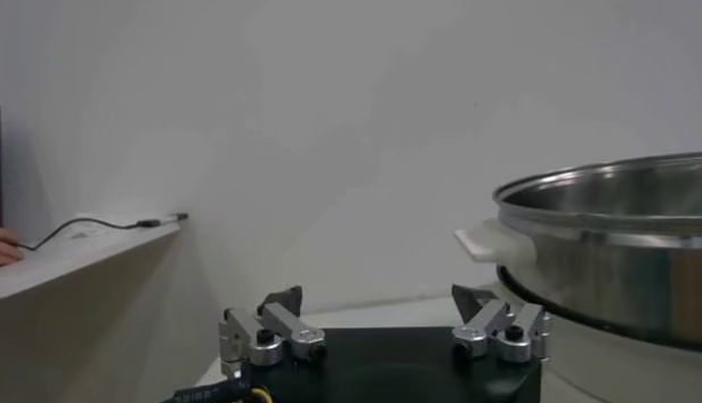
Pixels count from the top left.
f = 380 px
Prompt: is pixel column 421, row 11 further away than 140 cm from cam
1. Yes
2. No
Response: 2.

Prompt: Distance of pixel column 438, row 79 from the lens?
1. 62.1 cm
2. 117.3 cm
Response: 1.

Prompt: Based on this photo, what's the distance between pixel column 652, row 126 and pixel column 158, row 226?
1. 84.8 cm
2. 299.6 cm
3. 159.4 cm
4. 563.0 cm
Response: 1.

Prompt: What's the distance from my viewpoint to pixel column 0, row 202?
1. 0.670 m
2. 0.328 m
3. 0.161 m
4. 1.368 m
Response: 1.

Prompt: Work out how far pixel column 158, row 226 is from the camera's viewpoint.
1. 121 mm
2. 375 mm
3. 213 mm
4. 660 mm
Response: 4.

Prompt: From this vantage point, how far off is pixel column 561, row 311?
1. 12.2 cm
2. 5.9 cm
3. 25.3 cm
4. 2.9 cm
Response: 3.

